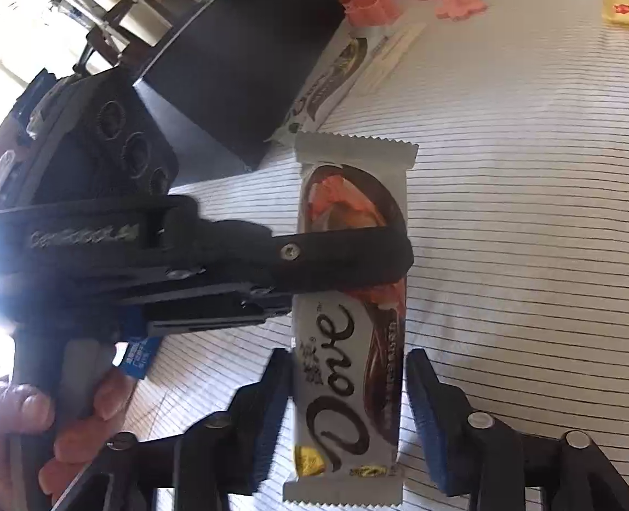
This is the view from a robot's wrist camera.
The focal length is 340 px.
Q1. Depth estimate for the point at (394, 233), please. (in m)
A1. Its depth is about 0.105 m.

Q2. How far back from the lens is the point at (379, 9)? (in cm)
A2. 24.5 cm or so.

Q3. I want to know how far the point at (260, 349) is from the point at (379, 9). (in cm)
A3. That's roughly 29.7 cm.

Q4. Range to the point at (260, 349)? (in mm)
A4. Its depth is about 177 mm.

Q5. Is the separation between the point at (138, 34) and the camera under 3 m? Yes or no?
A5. Yes

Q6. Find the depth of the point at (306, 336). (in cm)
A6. Estimated at 11.1 cm.

